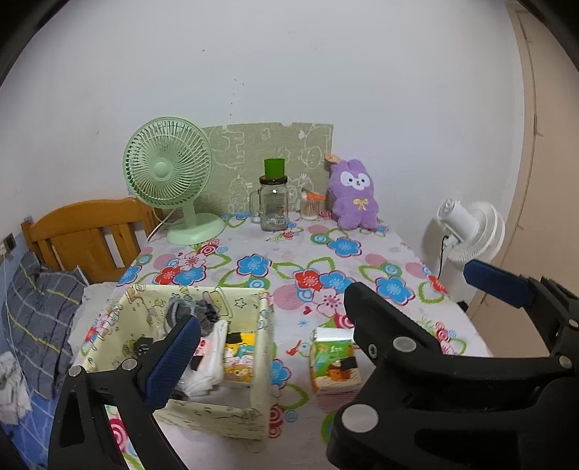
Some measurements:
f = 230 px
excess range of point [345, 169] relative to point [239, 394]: 42.3 cm
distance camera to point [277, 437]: 17.1 cm
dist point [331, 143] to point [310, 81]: 20.8 cm
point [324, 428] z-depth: 18.0 cm
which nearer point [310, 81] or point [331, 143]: Point [310, 81]
